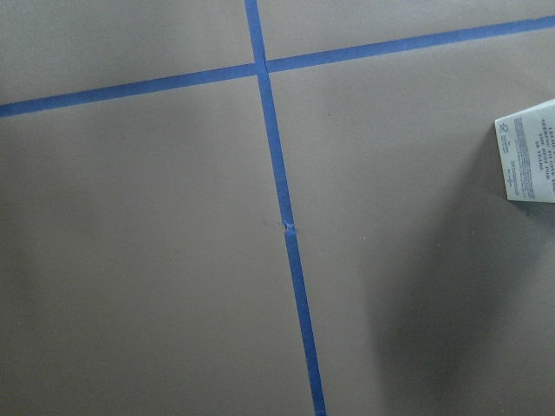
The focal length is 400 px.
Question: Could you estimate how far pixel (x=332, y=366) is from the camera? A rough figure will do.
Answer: 348 mm.

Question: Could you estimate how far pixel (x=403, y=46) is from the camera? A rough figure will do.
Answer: 333 mm.

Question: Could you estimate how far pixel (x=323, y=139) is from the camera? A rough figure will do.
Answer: 336 mm.

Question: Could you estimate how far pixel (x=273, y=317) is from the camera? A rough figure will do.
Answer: 344 mm.

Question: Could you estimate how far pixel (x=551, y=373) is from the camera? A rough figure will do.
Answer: 357 mm.

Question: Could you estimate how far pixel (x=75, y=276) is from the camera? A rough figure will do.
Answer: 334 mm.

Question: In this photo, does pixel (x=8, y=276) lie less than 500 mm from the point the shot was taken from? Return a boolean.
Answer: True

